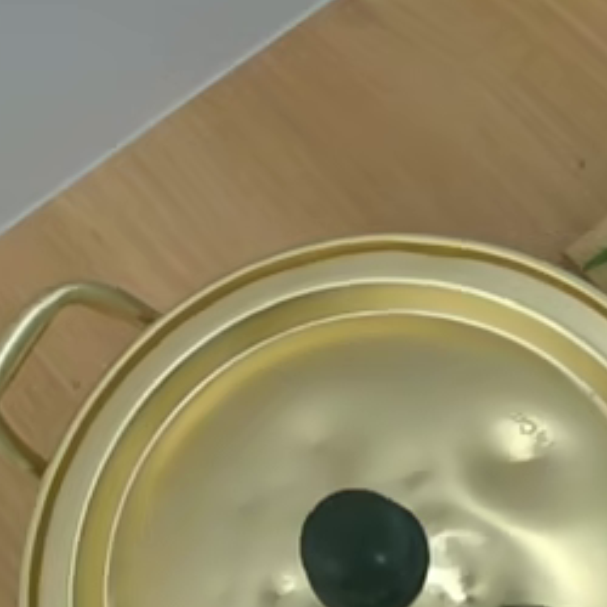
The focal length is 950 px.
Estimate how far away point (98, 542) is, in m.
0.232
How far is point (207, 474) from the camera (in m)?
0.231
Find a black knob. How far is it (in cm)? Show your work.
Location: (362, 542)
Edges: (305, 527), (420, 584)
Span in pixels = √((420 - 305)² + (584 - 527)²) = 128 px
True span ≈ 2.7 cm
Distance = focal length · true span / span in pixels = 950 · 2.7 / 128 = 20.0 cm
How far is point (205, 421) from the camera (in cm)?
23.6
